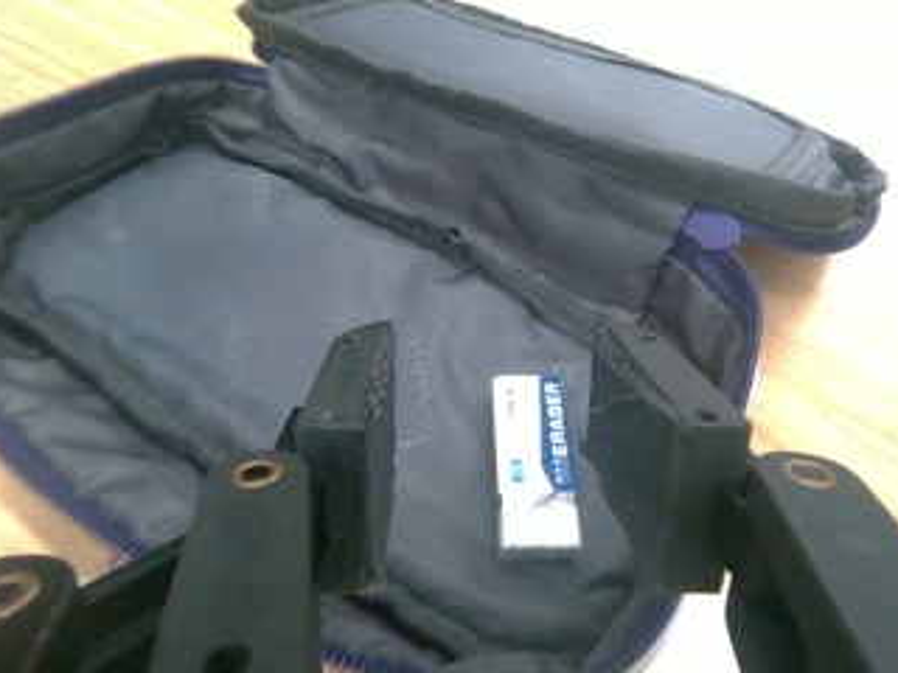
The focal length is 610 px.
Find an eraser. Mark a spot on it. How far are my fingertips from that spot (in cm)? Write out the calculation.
Where the fingertips would meet: at (490, 382), depth ~ 11.2 cm
Eraser: at (537, 464), depth ~ 13.8 cm
Ahead = object depth - fingertip depth = 13.8 - 11.2 = 2.6 cm
Right of the fingertips ~ 1.3 cm
Down from the fingertips ~ 2.0 cm
Total distance = sqrt(ahead**2 + right**2 + down**2) = sqrt(2.6**2 + 1.3**2 + 2.0**2) = 3.5 cm
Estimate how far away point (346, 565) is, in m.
0.07
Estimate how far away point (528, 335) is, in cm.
17.2
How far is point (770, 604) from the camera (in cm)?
6.4
